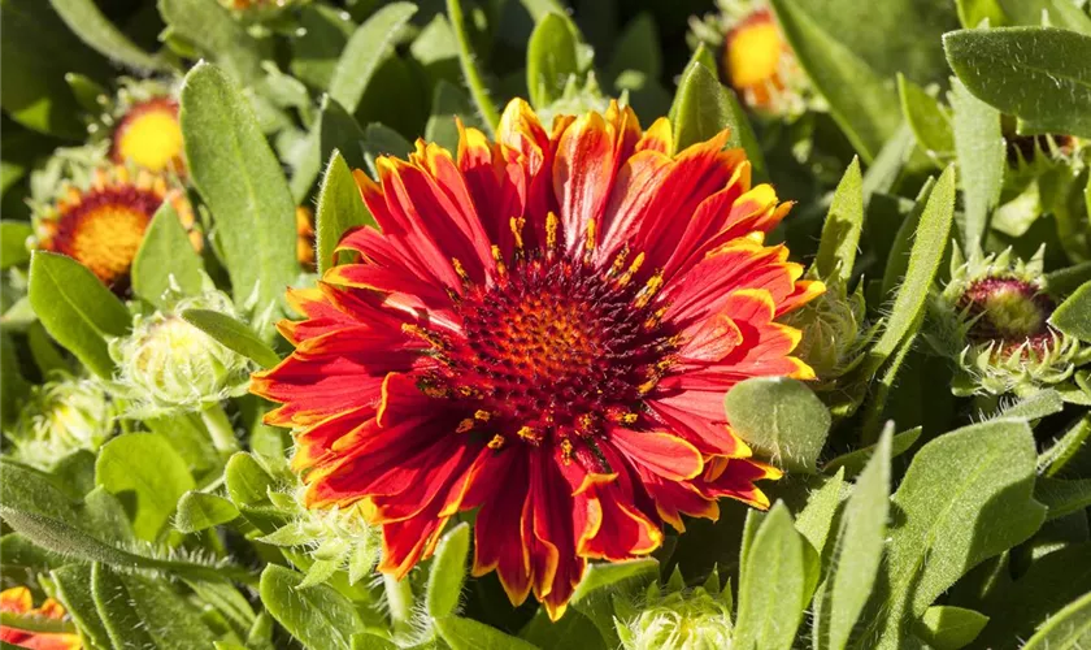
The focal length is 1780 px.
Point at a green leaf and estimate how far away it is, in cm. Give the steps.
Position in the image: (239, 186)
Edge pixels: (200, 64), (270, 332)
Apparent size = sqrt((270 - 200)**2 + (332 - 64)**2) = 277 px
Real size ~ 4.0 cm
Depth = focal length * real size / apparent size = 1780 * 4.0 / 277 = 25.7 cm
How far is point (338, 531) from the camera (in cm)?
21.7
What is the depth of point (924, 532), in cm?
21.3
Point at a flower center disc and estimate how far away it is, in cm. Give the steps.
Position in the image: (553, 351)
Edge pixels: (426, 388), (668, 336)
Apparent size = sqrt((668 - 426)**2 + (388 - 336)**2) = 248 px
Real size ~ 3.2 cm
Depth = focal length * real size / apparent size = 1780 * 3.2 / 248 = 23.0 cm
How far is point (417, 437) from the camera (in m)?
0.218
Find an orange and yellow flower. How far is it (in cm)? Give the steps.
Position in the image: (540, 346)
Edge pixels: (307, 479), (786, 209)
Apparent size = sqrt((786 - 307)**2 + (479 - 209)**2) = 550 px
Real size ~ 6.9 cm
Depth = focal length * real size / apparent size = 1780 * 6.9 / 550 = 22.3 cm
